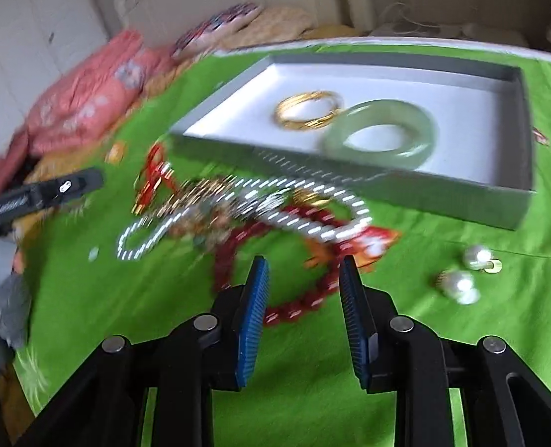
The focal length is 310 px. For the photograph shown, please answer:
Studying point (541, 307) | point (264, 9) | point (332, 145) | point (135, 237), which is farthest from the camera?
point (264, 9)

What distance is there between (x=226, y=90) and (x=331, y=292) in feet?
0.825

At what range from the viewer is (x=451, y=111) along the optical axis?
0.691ft

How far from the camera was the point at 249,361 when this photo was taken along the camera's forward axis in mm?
81

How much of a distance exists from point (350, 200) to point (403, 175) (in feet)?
0.124

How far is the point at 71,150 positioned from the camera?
0.977 metres

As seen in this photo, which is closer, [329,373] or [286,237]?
[329,373]

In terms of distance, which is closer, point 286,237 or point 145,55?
point 286,237

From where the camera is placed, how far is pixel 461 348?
0.070 meters

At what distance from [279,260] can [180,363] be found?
0.113 meters

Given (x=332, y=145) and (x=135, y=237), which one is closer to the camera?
(x=332, y=145)

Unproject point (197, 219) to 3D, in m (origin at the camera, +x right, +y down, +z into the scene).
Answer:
(-0.052, -0.002, 0.203)

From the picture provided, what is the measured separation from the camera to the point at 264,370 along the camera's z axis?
13.6 cm

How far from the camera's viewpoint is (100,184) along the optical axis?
22.1cm

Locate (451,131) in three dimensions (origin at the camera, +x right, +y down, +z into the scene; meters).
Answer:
(0.132, -0.068, 0.196)

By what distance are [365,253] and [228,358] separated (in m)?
0.108

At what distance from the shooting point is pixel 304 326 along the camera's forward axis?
0.145 metres

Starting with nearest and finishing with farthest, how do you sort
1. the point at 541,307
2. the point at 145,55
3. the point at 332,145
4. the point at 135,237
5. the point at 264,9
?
the point at 541,307 → the point at 332,145 → the point at 135,237 → the point at 264,9 → the point at 145,55

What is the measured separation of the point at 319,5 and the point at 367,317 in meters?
1.169

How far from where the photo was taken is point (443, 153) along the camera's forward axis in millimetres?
185

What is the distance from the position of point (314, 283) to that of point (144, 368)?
4.10 inches

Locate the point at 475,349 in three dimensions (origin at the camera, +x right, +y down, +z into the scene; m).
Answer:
(0.054, 0.037, 0.067)

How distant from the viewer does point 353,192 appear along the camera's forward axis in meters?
0.186
